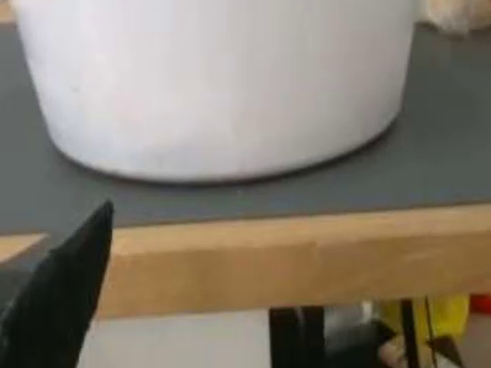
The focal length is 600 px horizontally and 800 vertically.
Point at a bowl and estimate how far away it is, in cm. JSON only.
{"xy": [215, 17], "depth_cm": 23.8}
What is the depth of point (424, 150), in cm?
30.3
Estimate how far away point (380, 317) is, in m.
1.526
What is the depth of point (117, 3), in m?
0.237
